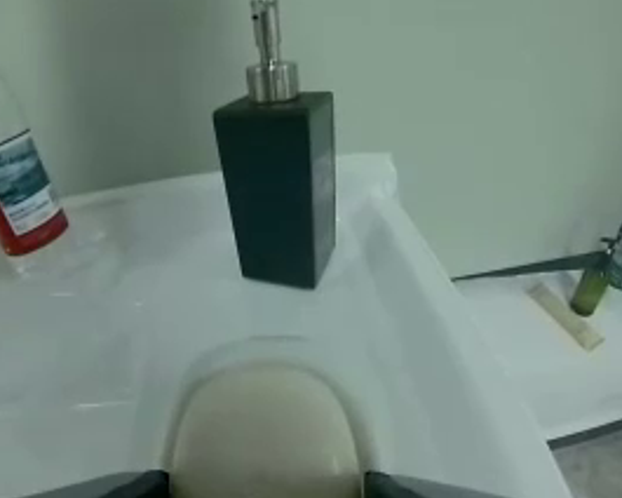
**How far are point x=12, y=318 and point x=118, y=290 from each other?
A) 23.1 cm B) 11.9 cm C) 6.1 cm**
B)

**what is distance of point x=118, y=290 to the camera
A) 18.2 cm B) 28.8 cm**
B)

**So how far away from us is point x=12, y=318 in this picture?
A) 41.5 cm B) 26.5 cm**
B)

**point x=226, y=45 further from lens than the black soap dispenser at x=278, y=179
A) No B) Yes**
B)

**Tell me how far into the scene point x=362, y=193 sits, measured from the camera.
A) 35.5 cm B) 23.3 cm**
A)

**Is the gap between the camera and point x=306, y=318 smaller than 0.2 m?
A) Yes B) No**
B)

